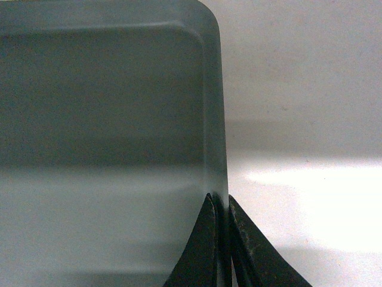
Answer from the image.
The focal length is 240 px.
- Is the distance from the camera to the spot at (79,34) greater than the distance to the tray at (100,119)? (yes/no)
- Yes
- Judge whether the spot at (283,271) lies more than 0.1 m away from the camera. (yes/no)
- No
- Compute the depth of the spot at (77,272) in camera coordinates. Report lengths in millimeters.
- I'd say 94 mm.
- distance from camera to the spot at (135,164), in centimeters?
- About 11.5 cm.
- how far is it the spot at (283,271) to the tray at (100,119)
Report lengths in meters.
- Straight line: 0.109 m.
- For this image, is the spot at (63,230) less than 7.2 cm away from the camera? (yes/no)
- No
